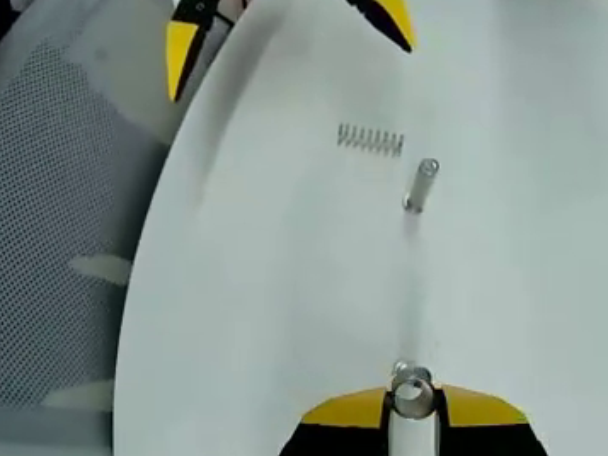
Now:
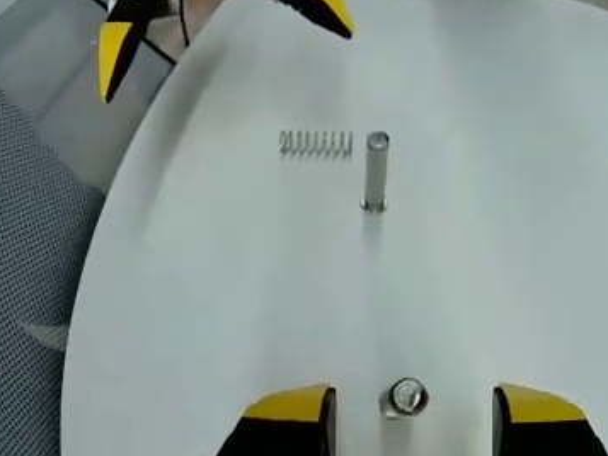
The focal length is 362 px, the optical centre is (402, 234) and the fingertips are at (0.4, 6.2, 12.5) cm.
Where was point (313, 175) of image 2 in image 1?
[361, 168]
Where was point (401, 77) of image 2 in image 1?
[453, 78]
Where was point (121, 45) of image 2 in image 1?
[189, 48]
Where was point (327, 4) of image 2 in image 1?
[391, 16]
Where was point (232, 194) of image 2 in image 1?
[287, 179]
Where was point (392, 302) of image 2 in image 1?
[419, 296]
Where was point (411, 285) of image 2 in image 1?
[436, 284]
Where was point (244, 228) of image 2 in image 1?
[297, 214]
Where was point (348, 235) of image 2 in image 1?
[388, 232]
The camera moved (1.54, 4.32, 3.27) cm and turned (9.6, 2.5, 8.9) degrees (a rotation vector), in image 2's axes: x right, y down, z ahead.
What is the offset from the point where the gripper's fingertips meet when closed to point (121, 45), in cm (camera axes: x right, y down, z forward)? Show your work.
In image 1: (189, 48)
Lens distortion: too large to triangulate
Estimated depth ≈ 13.1 cm
Right of the camera ≈ -15.3 cm
Down from the camera ≈ -10.3 cm
From the fingertips = (right, down, depth) - fingertips = (-15.3, -10.3, 13.1) - (0.4, 6.2, 12.5) = (-15.7, -16.5, 0.6) cm
Between the fingers? no
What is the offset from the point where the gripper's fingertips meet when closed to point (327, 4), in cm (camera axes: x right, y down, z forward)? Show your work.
In image 1: (391, 16)
Lens distortion: too large to triangulate
Estimated depth ≈ 20.0 cm
Right of the camera ≈ -4.9 cm
Down from the camera ≈ -15.2 cm
From the fingertips = (right, down, depth) - fingertips = (-4.9, -15.2, 20.0) - (0.4, 6.2, 12.5) = (-5.3, -21.4, 7.5) cm
Between the fingers? no
